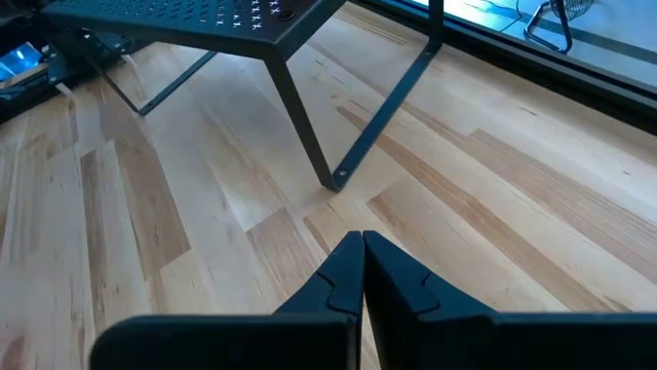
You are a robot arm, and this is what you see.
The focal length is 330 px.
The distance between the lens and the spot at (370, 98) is 332 millimetres.
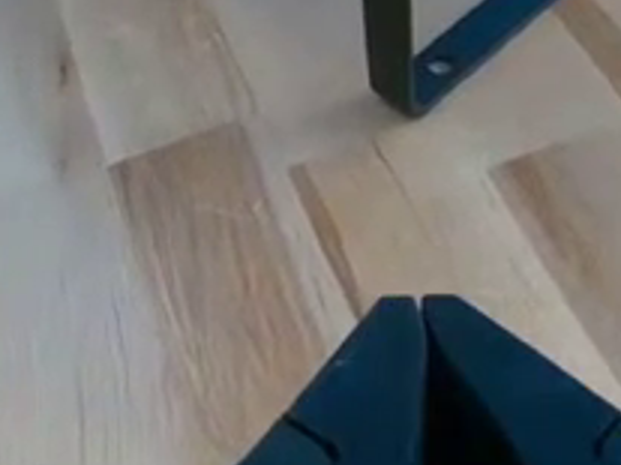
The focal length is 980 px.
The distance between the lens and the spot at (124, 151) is 268 millimetres.
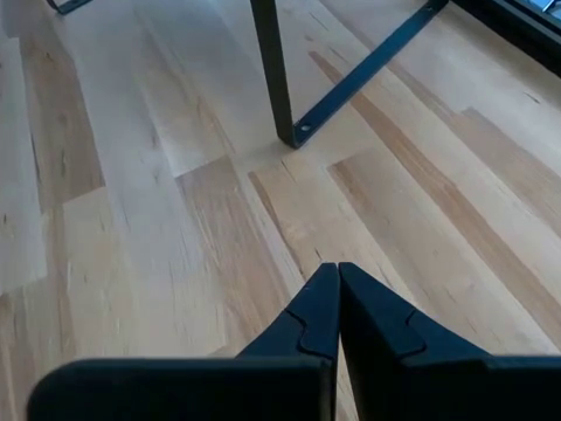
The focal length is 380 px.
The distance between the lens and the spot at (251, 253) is 221 millimetres.
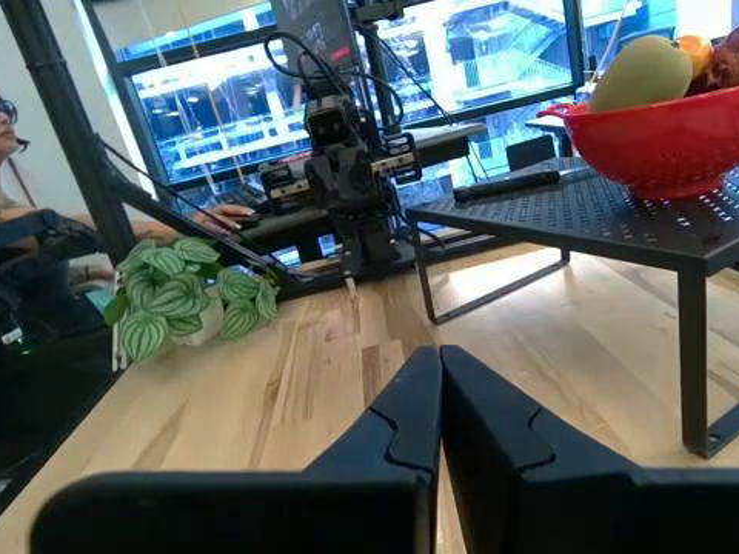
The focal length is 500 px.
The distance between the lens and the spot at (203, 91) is 3657 millimetres.
